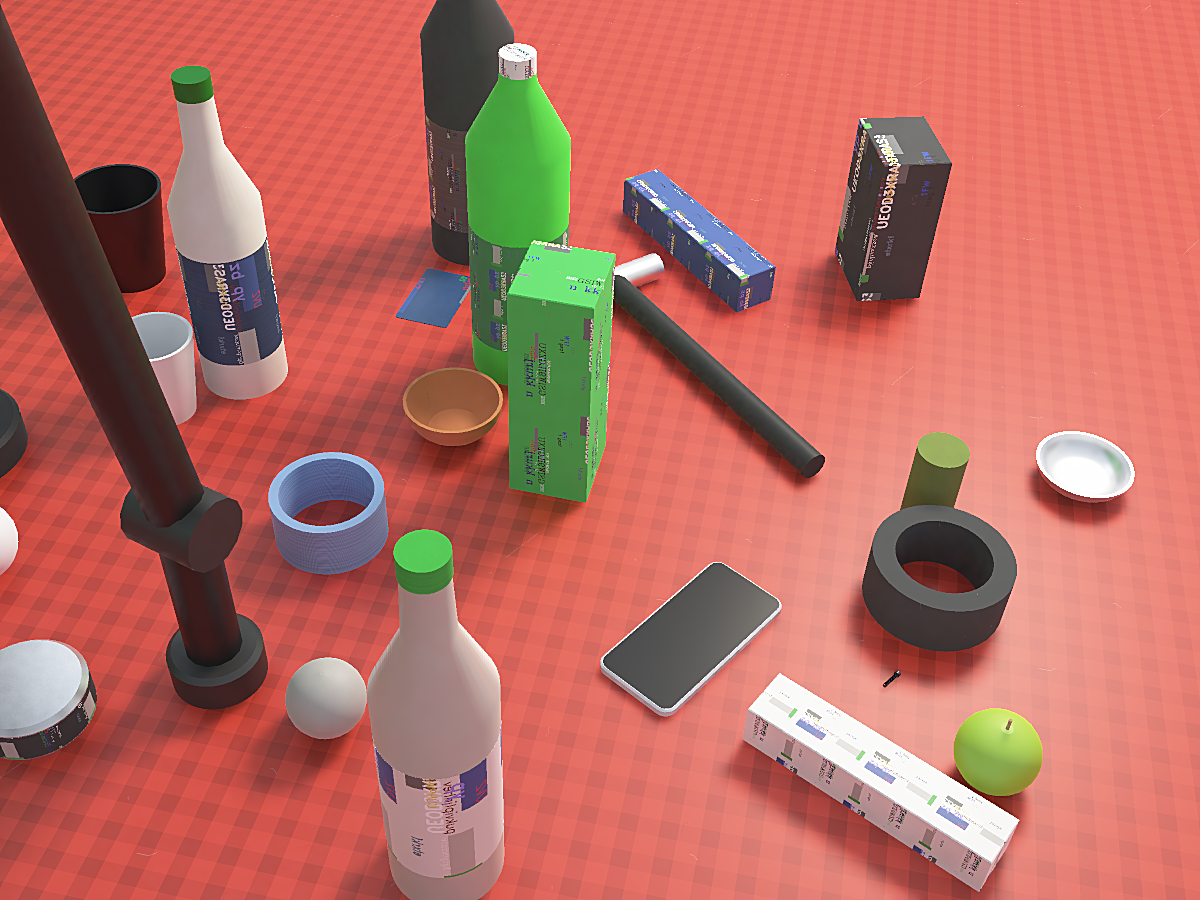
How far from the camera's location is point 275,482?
1084 millimetres

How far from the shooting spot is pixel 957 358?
1307mm

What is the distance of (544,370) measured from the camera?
105.7 cm

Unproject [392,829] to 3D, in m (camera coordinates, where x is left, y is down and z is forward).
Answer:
(0.128, 0.233, 0.832)

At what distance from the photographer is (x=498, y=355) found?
4.044 feet

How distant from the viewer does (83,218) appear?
689 millimetres

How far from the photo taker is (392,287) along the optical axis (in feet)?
4.453

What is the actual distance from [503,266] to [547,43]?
69.4cm

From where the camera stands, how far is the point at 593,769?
95.5 centimetres

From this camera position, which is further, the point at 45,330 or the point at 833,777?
the point at 45,330

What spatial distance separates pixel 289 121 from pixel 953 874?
112.8 cm

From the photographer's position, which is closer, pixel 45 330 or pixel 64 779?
pixel 64 779

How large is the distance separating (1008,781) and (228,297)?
728 mm

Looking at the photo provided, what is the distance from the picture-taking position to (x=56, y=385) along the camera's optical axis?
123.1 centimetres

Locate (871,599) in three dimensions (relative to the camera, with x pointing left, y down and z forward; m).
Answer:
(-0.213, 0.117, 1.062)

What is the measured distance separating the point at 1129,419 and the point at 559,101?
0.774m

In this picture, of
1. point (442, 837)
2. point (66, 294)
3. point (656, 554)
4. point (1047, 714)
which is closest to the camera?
point (66, 294)
